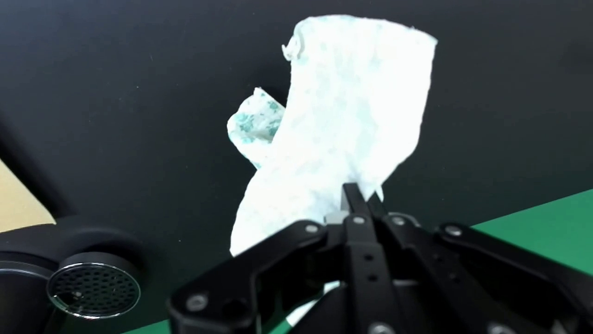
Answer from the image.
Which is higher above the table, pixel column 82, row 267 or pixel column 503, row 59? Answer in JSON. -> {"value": "pixel column 82, row 267"}
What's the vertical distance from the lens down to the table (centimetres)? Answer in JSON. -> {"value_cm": 29.9}
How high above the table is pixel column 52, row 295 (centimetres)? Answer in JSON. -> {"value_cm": 3.1}
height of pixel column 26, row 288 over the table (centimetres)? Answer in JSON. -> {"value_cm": 2.5}
